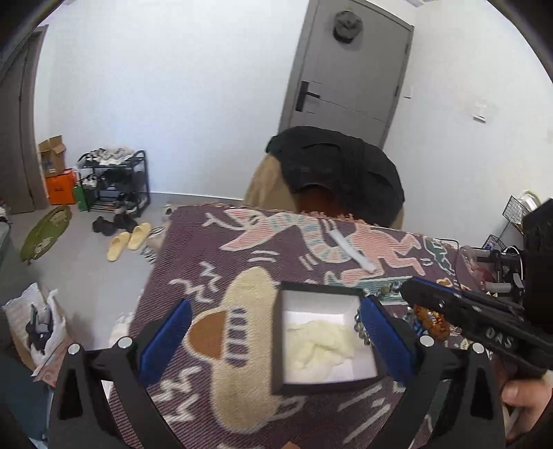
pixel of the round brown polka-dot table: Not in frame
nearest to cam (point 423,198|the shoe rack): Point 423,198
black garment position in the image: 335,172
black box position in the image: 278,345
